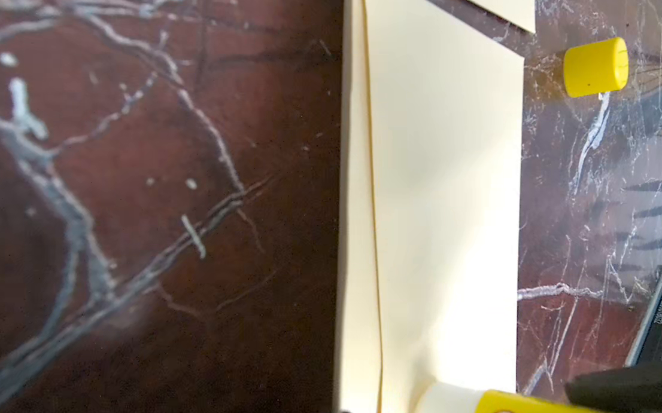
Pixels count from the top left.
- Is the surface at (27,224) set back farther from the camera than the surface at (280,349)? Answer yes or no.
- No.
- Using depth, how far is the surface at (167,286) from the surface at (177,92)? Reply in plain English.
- 3.6 cm or so.
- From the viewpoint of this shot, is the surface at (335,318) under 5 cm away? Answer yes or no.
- No.
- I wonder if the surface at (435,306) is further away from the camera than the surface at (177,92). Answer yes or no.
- Yes.
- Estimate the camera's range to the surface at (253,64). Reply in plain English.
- Depth: 9.2 cm.
